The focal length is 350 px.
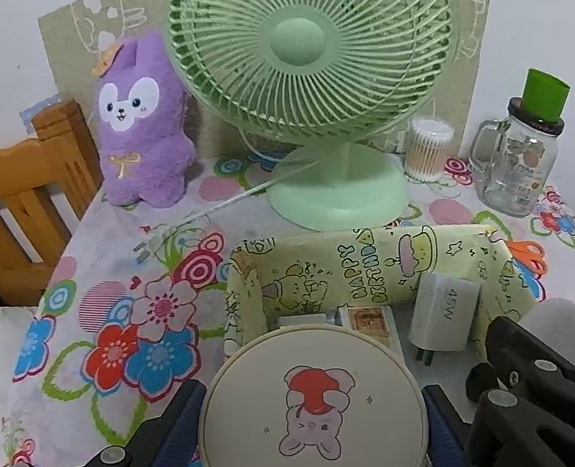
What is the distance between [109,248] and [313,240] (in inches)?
10.98

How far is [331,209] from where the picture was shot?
379 mm

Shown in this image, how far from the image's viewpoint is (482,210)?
0.396 meters

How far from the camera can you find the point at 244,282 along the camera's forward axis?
0.223m

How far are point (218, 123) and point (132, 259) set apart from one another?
22.5 centimetres

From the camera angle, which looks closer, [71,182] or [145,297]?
[145,297]

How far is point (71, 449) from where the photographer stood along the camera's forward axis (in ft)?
0.703

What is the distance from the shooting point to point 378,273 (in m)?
0.253

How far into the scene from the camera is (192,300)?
0.322 m

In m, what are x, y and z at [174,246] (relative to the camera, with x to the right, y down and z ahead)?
(-0.126, 0.012, 0.378)

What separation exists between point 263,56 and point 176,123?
214mm

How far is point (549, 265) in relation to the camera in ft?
1.065

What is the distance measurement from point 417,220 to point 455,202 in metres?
0.072

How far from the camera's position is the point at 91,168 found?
0.475 meters

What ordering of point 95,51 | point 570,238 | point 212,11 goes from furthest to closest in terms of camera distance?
point 95,51, point 570,238, point 212,11

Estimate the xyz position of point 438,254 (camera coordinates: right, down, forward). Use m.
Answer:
(0.112, 0.013, 0.245)

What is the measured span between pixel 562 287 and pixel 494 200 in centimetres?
13.9

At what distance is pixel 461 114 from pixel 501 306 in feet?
1.132

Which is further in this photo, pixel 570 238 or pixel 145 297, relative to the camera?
pixel 570 238

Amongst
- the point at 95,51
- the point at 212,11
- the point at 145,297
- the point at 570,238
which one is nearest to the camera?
the point at 212,11

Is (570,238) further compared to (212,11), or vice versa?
(570,238)

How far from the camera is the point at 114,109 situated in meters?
0.369

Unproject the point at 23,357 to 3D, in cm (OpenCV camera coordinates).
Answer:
(-28.8, 11.6, 28.1)
